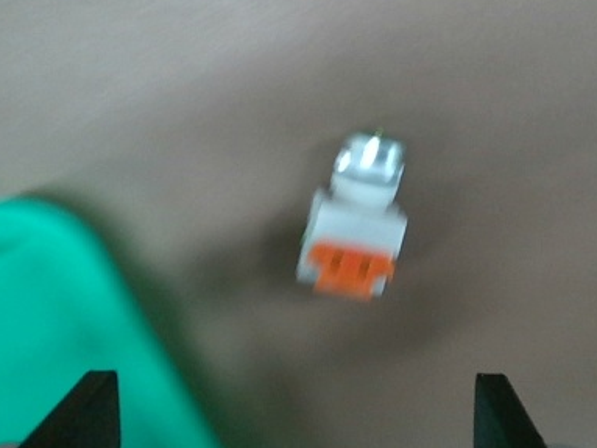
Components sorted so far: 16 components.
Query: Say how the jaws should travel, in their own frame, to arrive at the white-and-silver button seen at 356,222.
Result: The move is 18 mm right, 28 mm up and 88 mm forward.
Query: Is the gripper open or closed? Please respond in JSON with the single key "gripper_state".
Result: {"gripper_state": "open"}
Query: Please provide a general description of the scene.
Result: A small white component with a shiny silver top and an orange end lies on a plain greyish-brown surface. Part of a green object with a rounded corner is visible at the left, and two dark gripper fingertips appear along the bottom edge. The image is somewhat blurry.
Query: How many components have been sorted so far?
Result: A total of 16 components have been sorted so far.
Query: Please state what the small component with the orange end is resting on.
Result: The small component is resting on a plain greyish-brown surface.
